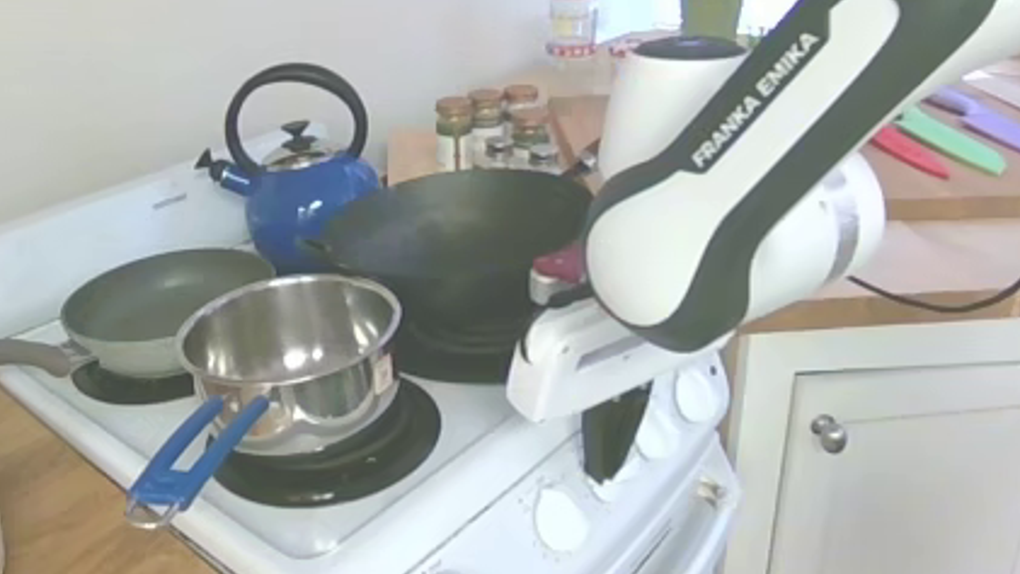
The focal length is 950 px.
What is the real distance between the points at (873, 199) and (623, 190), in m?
0.146
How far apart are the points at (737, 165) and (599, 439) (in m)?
0.340
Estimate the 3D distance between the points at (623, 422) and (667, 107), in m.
0.265
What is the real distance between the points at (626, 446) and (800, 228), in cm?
29.3
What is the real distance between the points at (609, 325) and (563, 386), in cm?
5.1
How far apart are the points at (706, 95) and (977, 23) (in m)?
0.191
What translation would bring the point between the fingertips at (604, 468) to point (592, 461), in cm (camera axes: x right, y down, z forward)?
-1.1, -0.7, -0.6
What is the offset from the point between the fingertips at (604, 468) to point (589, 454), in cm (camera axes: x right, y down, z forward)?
-1.3, -1.3, -0.7
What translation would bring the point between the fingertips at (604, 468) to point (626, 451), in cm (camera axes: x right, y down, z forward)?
1.3, -1.7, -1.5
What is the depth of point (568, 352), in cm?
62.1
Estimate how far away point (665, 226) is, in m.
0.469
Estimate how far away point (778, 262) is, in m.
0.483
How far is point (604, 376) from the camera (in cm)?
65.6
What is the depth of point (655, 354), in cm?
67.9
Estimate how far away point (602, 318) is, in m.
0.630
